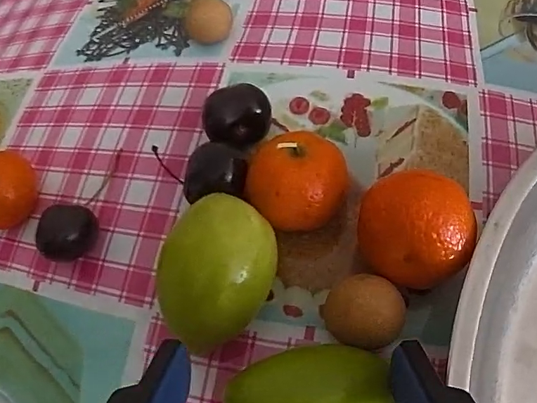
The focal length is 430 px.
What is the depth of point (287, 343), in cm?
15.3
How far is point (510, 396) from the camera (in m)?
0.134
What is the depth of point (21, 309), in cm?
16.9
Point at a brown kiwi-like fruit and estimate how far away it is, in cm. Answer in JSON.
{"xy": [365, 309], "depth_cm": 13.4}
